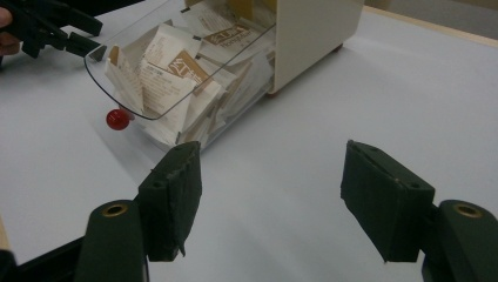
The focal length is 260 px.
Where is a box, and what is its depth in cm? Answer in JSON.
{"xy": [246, 58], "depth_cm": 20.1}
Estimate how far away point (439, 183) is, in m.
0.19
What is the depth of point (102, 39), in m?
0.37
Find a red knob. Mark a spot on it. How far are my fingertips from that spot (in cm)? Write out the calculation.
Where the fingertips would meet: at (268, 155), depth ≈ 11.2 cm
Red knob: at (118, 118), depth ≈ 20.0 cm
Ahead = object depth - fingertip depth = 20.0 - 11.2 = 8.8 cm
Right of the fingertips ≈ -11.2 cm
Down from the fingertips ≈ -2.4 cm
Total distance = √(ahead² + right² + down²) = √(8.8² + (-11.2)² + (-2.4)²) = 14.4 cm
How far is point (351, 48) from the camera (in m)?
0.32
